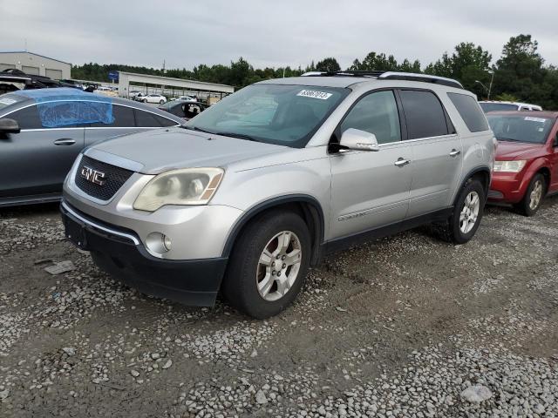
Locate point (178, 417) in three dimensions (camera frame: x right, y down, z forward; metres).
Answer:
(-0.51, 1.06, 2.44)

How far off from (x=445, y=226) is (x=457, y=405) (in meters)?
3.05

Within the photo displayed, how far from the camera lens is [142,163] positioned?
310 cm

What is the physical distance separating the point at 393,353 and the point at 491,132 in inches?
143

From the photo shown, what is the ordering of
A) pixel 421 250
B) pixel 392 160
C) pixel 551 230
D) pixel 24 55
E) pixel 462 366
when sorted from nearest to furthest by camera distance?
1. pixel 462 366
2. pixel 392 160
3. pixel 421 250
4. pixel 551 230
5. pixel 24 55

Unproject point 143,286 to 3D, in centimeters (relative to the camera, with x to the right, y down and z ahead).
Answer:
(-87, 50, 308)

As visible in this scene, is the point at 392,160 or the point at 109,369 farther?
the point at 392,160

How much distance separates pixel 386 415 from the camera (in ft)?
8.43

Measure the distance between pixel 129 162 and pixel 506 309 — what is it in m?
3.19

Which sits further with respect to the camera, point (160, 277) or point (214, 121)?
point (214, 121)

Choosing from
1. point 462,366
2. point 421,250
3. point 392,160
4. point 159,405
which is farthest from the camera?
point 421,250

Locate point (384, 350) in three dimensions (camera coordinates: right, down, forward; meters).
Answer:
(0.71, 0.95, 3.21)

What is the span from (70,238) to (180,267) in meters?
1.06

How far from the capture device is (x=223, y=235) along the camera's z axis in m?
2.96

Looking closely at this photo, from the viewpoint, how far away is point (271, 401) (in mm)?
2621

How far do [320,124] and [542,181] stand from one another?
5615mm

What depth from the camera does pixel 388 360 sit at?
310 cm

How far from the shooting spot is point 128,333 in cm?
316

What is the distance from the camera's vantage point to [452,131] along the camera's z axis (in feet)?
16.6

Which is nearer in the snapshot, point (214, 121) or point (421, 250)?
point (214, 121)

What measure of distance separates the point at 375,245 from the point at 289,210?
7.19 feet

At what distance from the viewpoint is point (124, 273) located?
3.11 metres

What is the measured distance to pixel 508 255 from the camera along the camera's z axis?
17.9ft
